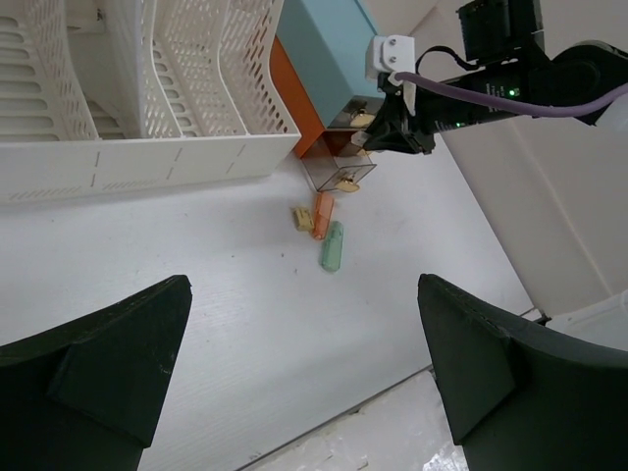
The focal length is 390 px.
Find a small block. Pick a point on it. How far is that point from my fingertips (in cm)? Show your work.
Where the fingertips would meet: pixel (301, 282), depth ≈ 14.9 cm
Small block: pixel (301, 213), depth ≈ 54.4 cm
Forward = object depth - fingertip depth = 54.4 - 14.9 = 39.5 cm
Right of the fingertips ≈ -1.5 cm
Down from the fingertips ≈ -5.5 cm
Straight-line distance = √(forward² + right² + down²) = √(39.5² + (-1.5)² + (-5.5)²) = 39.9 cm
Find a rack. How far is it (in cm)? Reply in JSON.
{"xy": [155, 123], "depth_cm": 42.9}
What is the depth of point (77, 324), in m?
0.096
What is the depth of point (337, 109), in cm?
52.6
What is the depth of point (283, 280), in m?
0.488
